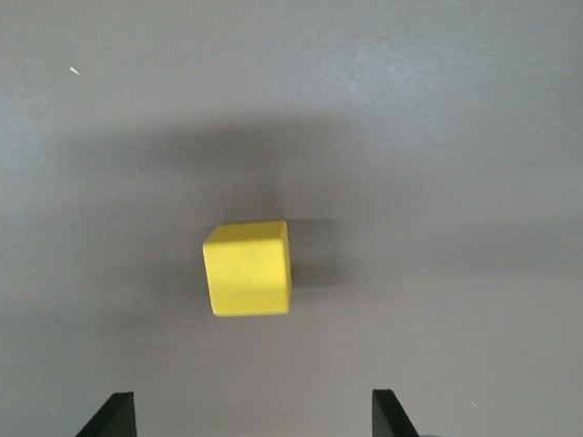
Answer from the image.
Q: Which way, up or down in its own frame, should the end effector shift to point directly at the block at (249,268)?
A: up
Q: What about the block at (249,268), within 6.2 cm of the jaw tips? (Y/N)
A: N
